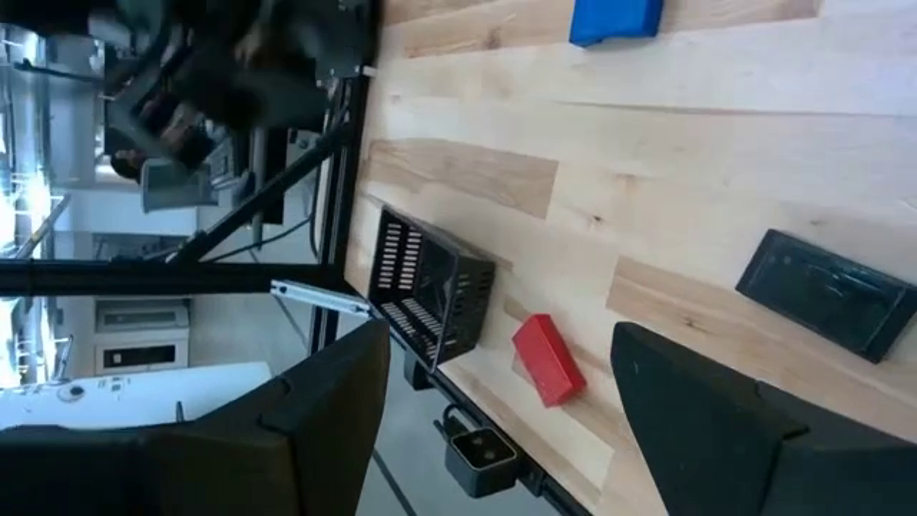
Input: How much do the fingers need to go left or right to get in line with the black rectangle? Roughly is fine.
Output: Right 6 inches.
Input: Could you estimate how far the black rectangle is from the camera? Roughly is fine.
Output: 8 inches.
